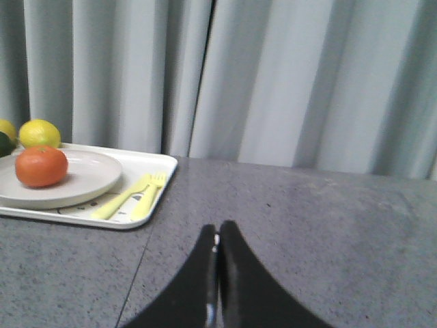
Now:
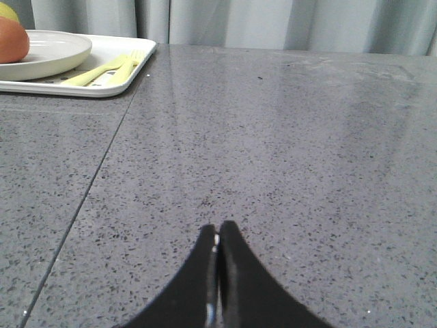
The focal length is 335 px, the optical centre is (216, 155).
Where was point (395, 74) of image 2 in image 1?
[395, 205]
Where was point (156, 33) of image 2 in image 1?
[178, 145]
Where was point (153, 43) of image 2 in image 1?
[175, 161]
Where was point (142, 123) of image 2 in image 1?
[159, 263]
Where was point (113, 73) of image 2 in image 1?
[138, 198]
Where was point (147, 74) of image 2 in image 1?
[167, 198]
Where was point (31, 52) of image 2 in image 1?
[68, 172]
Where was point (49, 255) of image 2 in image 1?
out of view
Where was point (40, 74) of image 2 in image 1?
[74, 202]
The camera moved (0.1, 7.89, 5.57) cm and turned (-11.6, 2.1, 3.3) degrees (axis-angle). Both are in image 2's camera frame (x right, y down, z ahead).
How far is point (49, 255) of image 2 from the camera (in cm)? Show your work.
Match in image 1: out of view, so can't triangulate
Estimated depth ≈ 18.8 cm
